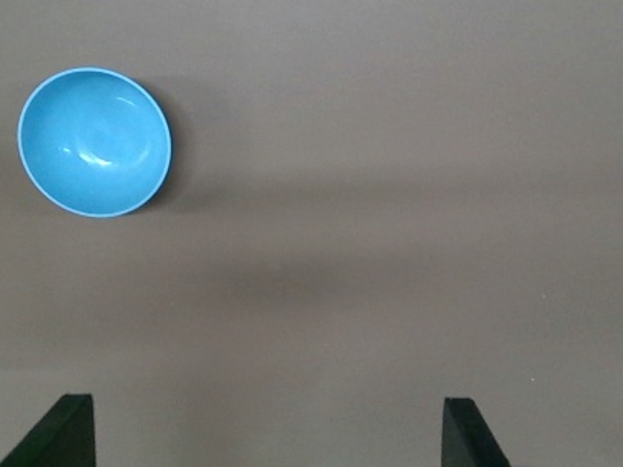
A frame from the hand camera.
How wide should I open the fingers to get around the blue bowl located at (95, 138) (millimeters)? ~135mm
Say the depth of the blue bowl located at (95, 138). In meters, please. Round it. ~0.56m
